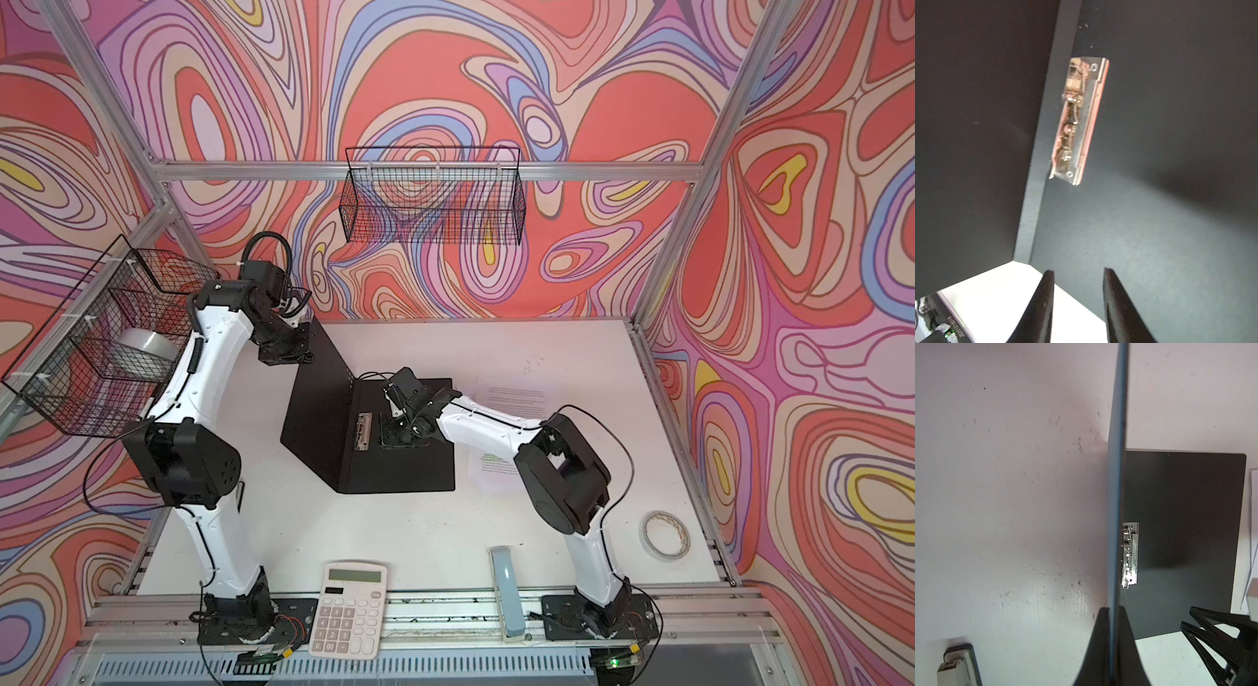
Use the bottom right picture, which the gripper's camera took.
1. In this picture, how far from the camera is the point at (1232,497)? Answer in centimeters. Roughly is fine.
32 cm
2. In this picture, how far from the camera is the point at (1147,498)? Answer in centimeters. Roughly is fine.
30 cm
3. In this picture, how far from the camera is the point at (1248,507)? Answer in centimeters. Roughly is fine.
32 cm
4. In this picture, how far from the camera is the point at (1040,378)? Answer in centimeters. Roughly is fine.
26 cm
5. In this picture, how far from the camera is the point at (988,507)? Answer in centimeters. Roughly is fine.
28 cm
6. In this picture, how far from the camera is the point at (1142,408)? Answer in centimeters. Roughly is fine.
28 cm
